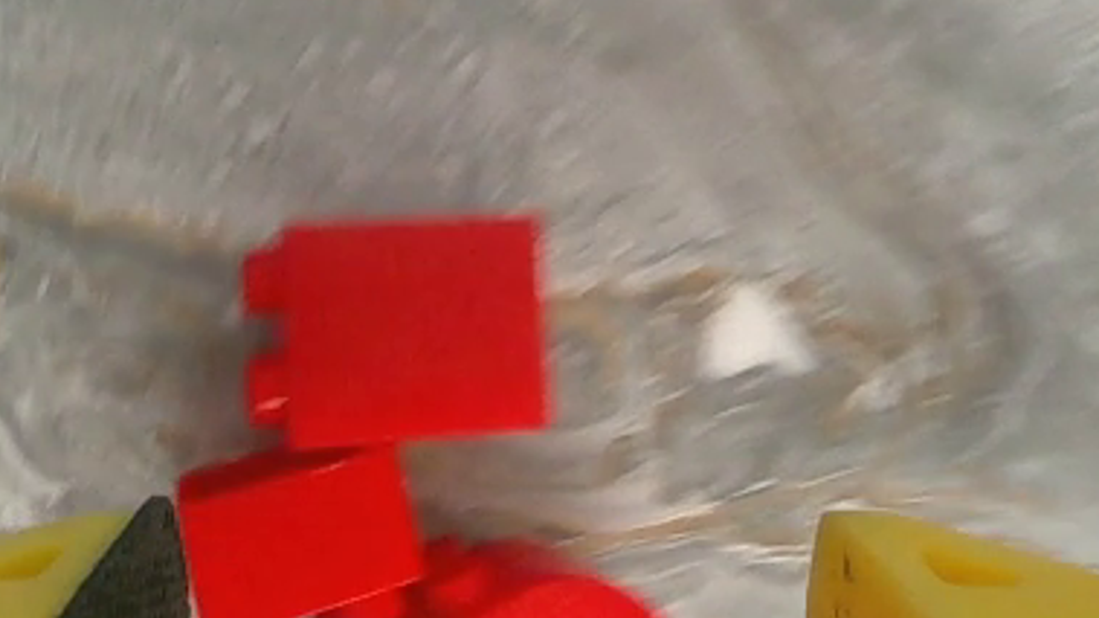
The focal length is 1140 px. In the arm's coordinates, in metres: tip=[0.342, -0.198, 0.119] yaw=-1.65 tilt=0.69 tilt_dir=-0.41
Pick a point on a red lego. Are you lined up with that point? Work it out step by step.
Red lego: pixel (410, 320)
Going straight down, the gripper lands at: (357, 494)
Gap right in the image ≈ 0.006 m
Gap up in the image ≈ 0.025 m
Image right, in the arm's axes = (cos(yaw), sin(yaw)) = (cos(-1.65), sin(-1.65)) = (-0.079, -0.997)
Image up, in the arm's axes = (-sin(yaw), cos(yaw)) = (0.997, -0.079)
Move = gap right · image right + gap up · image up = 0.006 · (-0.079, -0.997) + 0.025 · (0.997, -0.079) = (0.024, -0.008) m
Goal = tip + move = (0.342, -0.198) + (0.024, -0.008) = (0.366, -0.206) m
Length of the move = √(0.024² + (-0.008)²) = 0.025 m
Lined up (within 0.02 m)? 0.025 ≥ 0.02, so no
